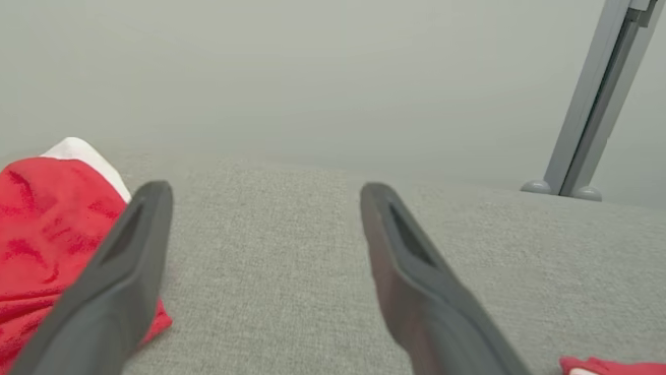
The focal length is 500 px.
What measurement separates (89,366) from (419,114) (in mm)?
680

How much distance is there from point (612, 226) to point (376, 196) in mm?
376

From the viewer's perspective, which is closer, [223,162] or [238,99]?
[223,162]

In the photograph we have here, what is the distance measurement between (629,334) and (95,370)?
0.300 m

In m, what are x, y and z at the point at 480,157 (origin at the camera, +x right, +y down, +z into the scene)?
(0.210, -0.044, 0.742)

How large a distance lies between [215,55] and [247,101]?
0.081m

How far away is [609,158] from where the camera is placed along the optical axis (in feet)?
2.414

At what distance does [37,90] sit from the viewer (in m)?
0.742

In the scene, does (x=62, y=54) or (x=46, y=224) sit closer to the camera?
(x=46, y=224)

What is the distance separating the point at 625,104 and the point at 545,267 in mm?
466

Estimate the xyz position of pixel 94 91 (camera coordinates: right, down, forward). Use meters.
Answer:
(-0.370, -0.148, 0.736)

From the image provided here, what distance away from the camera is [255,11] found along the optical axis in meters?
0.662

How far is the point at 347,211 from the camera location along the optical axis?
37.8 cm

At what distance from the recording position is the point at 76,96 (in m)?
0.741

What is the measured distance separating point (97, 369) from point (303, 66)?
2.155 ft

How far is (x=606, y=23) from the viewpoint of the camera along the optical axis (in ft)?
2.127

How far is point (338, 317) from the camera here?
277 millimetres

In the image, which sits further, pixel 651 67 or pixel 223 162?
pixel 651 67

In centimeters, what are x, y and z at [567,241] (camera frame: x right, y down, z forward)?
(16.6, 3.8, 37.5)

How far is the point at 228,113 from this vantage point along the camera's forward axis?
737 millimetres

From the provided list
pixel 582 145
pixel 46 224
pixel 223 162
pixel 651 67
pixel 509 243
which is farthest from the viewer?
pixel 582 145

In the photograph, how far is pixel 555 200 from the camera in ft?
1.447

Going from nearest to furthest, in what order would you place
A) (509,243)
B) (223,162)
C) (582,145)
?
(509,243), (223,162), (582,145)
